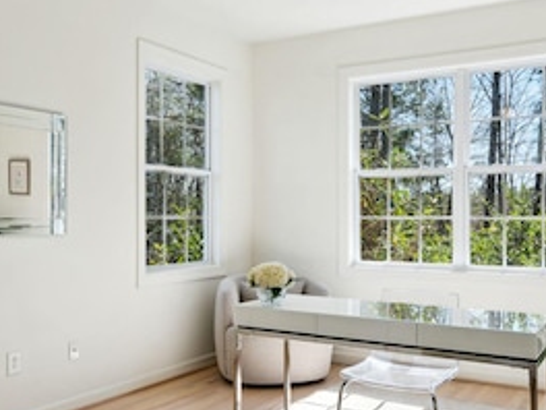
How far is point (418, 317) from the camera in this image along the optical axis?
8.18 feet

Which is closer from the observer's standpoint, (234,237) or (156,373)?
(156,373)

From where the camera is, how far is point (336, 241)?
16.5 ft

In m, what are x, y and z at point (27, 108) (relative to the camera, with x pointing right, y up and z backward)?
(-1.40, 0.54, -3.58)

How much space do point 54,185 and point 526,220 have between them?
3.22 m

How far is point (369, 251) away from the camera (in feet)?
16.4

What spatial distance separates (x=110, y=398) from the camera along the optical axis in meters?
4.02

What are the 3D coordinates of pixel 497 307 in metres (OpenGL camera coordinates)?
(1.63, -0.75, -4.32)

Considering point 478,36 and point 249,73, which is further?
point 249,73

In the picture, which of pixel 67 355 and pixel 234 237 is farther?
pixel 234 237

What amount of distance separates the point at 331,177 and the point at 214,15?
5.12ft

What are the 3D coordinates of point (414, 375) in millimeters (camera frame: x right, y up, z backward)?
(669, -806, -2793)

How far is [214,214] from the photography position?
511 cm

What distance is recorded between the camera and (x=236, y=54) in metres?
5.34

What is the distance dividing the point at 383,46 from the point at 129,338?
9.68 ft

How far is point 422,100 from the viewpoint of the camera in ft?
15.9

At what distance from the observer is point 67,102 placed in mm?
3834

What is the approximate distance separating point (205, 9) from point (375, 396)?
10.0ft

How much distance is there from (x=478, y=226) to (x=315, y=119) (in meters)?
1.61

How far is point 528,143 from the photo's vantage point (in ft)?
14.4

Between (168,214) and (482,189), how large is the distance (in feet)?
7.85

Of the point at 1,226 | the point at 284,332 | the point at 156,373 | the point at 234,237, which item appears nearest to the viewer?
the point at 284,332

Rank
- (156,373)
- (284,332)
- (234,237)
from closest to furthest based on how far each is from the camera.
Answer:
(284,332), (156,373), (234,237)
